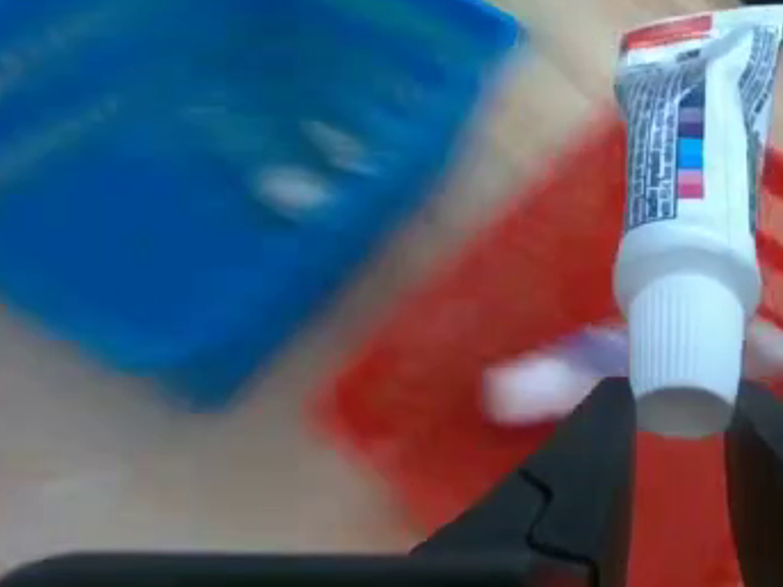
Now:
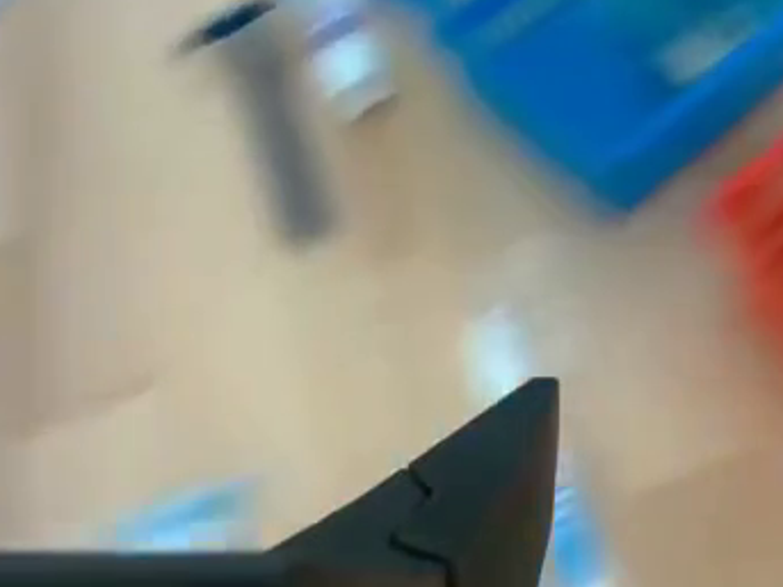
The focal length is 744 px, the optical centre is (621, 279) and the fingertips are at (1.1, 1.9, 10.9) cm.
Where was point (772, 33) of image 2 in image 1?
[384, 172]
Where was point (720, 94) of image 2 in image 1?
[323, 244]
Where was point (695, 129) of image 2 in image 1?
[297, 287]
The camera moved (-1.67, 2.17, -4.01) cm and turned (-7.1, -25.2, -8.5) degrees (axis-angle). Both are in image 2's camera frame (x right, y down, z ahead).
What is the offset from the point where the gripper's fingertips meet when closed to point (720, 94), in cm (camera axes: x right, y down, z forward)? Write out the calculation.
Match in image 1: (323, 244)
Lens distortion: small
Without the rotation = (323, 244) rotated by (7.1, 25.2, 8.5) degrees = (677, 137)
Disparity in x = 677 - 720 = -43 px
Pixels from centre = 677 - 621 = 56 px
Depth = (focal length * move right - pixels from centre * move ahead) / disparity = (744 * (-1.67) - 56 * (-4.01)) / (-43) = (-1242.48 - (-224.56)) / (-43) = -1017.92 / (-43) = 23.7 cm
Right of the camera = (x - centre x) * depth / focal length = (720 - 621) * 23.7 / 744 = 3.2 cm
Down from the camera = (y - centre y) * depth / focal length = (94 - 279) * 23.7 / 744 = -5.9 cm
Offset = (right, down, depth) - fingertips = (3.2, -5.9, 23.7) - (1.1, 1.9, 10.9) = (2.1, -7.8, 12.8) cm
If I closed now, would that point be between the fingertips? no
